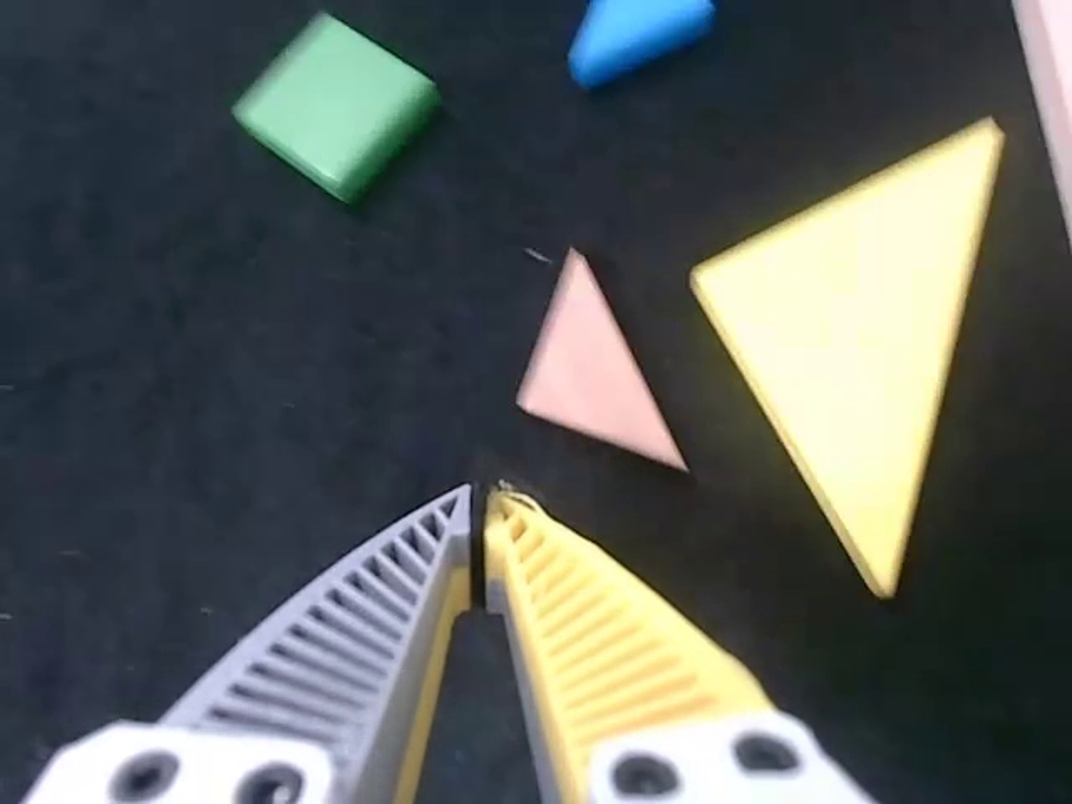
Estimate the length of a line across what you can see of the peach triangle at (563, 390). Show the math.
True size ≈ 2.4 cm
Edges: (524, 410), (634, 356)
Size in the image = √((634 − 524)² + (410 − 356)²) = 123 px
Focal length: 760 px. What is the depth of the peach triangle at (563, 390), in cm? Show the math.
Distance from the camera = focal length × true size / size in the image = 760 × 2.4 / 123 = 14.8 cm
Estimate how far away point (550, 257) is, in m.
0.169
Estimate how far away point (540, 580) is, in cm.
10.9
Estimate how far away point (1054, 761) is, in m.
0.128
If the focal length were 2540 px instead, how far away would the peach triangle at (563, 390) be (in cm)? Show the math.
Distance from the camera = focal length × true size / size in the image = 2540 × 2.4 / 123 = 49.6 cm
